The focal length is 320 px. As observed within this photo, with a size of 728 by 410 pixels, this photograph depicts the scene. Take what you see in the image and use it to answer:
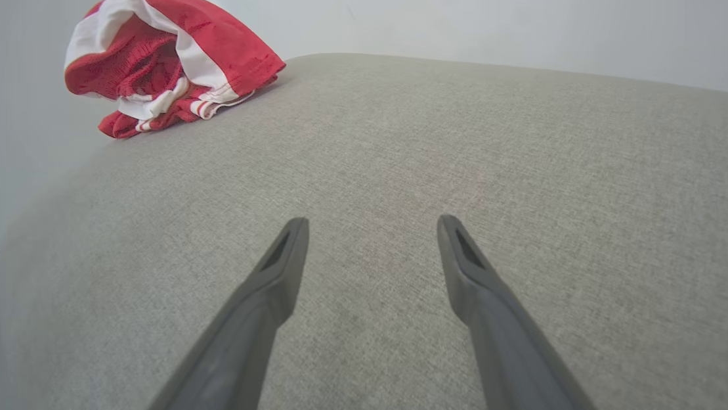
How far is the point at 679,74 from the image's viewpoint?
1.199ft

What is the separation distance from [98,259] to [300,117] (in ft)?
0.607

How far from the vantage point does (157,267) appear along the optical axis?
197 mm

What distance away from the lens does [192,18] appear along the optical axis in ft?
1.124

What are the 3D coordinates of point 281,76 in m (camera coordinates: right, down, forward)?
(-0.104, -0.166, 0.429)

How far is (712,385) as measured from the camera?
0.276ft

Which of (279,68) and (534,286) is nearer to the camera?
(534,286)

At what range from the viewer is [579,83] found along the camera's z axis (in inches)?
10.34

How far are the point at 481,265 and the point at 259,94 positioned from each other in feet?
1.182

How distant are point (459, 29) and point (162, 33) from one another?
430 millimetres

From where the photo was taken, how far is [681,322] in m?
0.099

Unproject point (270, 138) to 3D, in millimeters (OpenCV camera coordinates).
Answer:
(-78, -56, 279)

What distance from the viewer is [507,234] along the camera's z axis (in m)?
0.146

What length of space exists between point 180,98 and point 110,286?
241 millimetres

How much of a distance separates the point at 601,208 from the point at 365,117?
18.3 centimetres

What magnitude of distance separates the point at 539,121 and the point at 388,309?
0.170m

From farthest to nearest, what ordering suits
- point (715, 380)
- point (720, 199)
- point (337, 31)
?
point (337, 31)
point (720, 199)
point (715, 380)

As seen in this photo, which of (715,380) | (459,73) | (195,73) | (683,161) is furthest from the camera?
(195,73)

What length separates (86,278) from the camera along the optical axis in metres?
0.212

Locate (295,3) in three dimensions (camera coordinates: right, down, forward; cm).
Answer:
(-15.5, -46.4, 76.5)

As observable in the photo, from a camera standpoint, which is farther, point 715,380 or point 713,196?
point 713,196

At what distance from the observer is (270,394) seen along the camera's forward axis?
0.124 meters

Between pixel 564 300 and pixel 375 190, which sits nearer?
pixel 564 300
